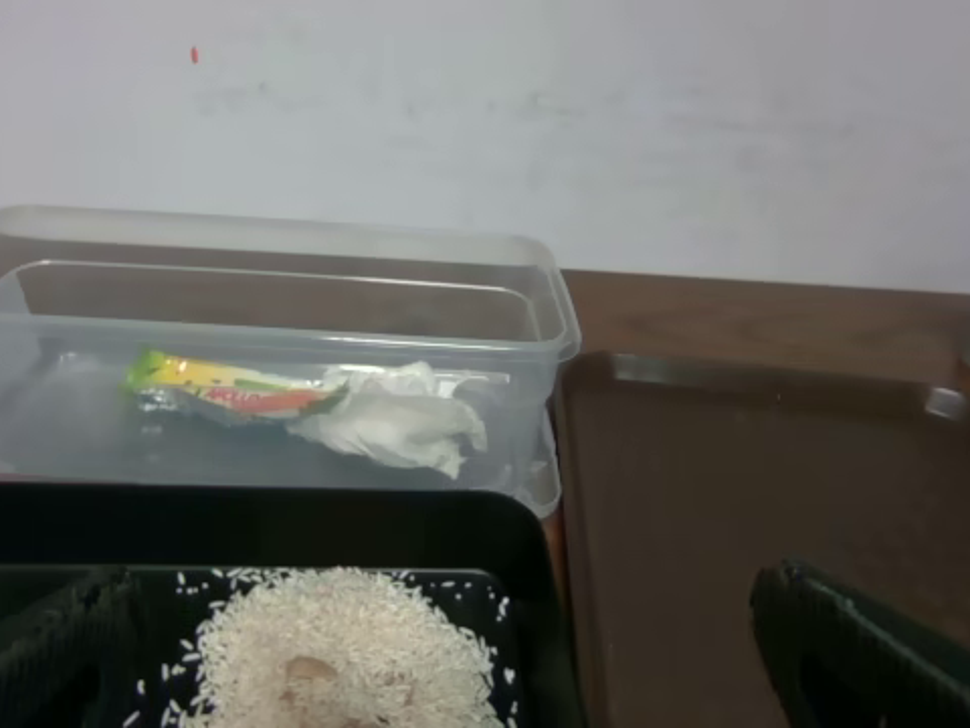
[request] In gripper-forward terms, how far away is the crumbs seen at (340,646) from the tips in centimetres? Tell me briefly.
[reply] Estimated 11.6 cm.
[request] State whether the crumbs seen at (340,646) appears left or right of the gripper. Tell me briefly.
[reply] My answer: left.
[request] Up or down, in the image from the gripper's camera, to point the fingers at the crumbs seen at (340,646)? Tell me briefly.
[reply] Down, in its own frame.
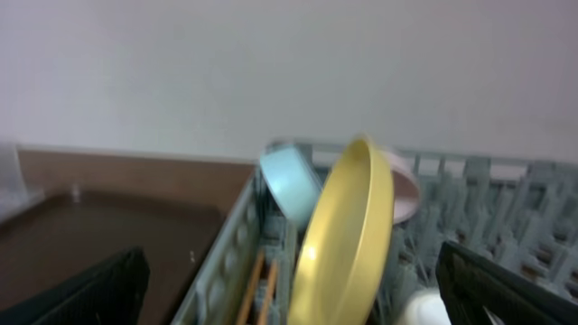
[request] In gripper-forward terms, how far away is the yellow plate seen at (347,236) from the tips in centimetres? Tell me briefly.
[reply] Estimated 16.2 cm.
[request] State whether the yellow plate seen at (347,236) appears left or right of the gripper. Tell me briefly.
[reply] My answer: right.
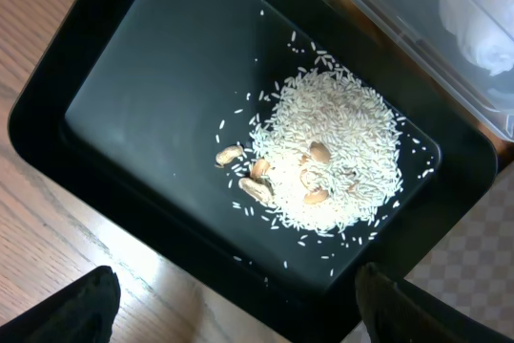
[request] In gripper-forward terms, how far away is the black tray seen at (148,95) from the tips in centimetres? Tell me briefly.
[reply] Estimated 15.7 cm.
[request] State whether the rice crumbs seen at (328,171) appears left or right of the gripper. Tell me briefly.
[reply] My answer: right.
